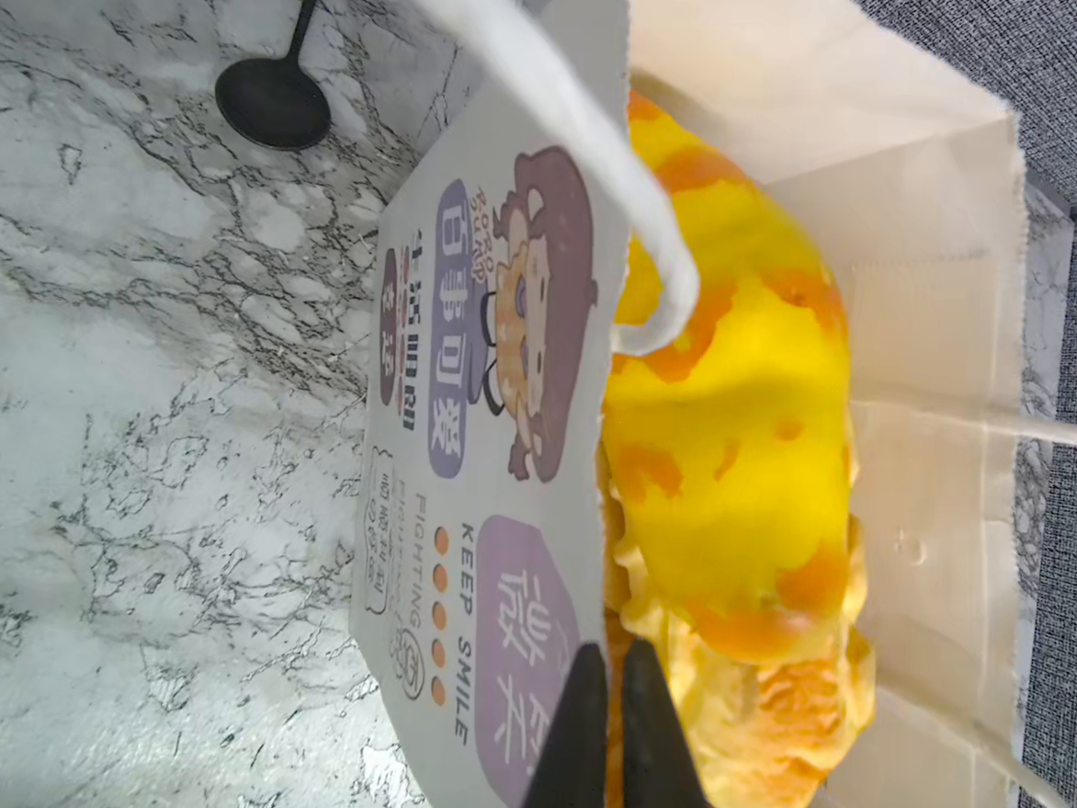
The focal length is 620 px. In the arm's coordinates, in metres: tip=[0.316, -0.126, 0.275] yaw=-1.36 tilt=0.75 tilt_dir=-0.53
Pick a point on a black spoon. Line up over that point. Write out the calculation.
Black spoon: pixel (275, 99)
Where the gripper would land: (524, 620)
Error right in the picture ≈ -0.028 m
Error up in the picture ≈ 0.167 m
Picture right, in the arm's axes = (cos(yaw), sin(yaw)) = (cos(-1.36), sin(-1.36)) = (0.209, -0.978)
Picture up, in the arm's axes = (-sin(yaw), cos(yaw)) = (0.978, 0.209)
Move = error right * picture right + error up * picture up = -0.028 * (0.209, -0.978) + 0.167 * (0.978, 0.209) = (0.157, 0.062) m
Goal = tip + move = (0.316, -0.126) + (0.157, 0.062) = (0.473, -0.064) m
Distance to move = sqrt(0.157^2 + 0.062^2) = 0.169 m
Lined up before moving (within 0.02 m)? 0.169 >= 0.02, so no
